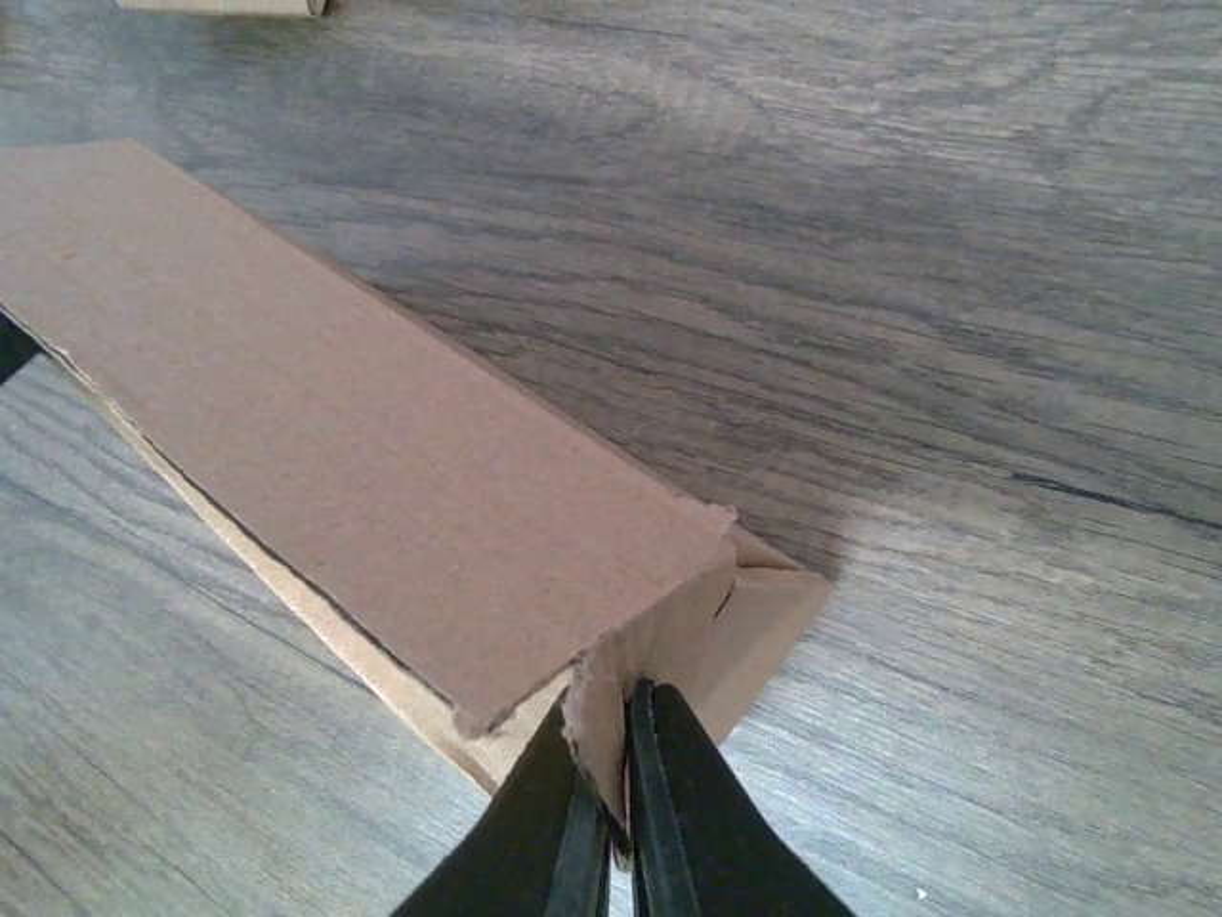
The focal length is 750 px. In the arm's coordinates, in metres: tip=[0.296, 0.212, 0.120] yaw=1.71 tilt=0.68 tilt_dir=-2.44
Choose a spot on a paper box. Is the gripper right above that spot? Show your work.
Paper box: at (482, 554)
Where the gripper would land: (773, 643)
Offset right in the image ≈ -0.014 m
Offset up in the image ≈ 0.022 m
Image right, in the arm's axes = (cos(yaw), sin(yaw)) = (cos(1.71), sin(1.71)) = (-0.139, 0.990)
Image up, in the arm's axes = (-sin(yaw), cos(yaw)) = (-0.990, -0.139)
Move = offset right × image right + offset up × image up = -0.014 × (-0.139, 0.990) + 0.022 × (-0.990, -0.139) = (-0.020, -0.017) m
Goal = tip + move = (0.296, 0.212) + (-0.020, -0.017) = (0.276, 0.195) m
Length of the move = √((-0.020)² + (-0.017)²) = 0.026 m
Lined up (within 0.02 m)? 0.026 ≥ 0.02, so no
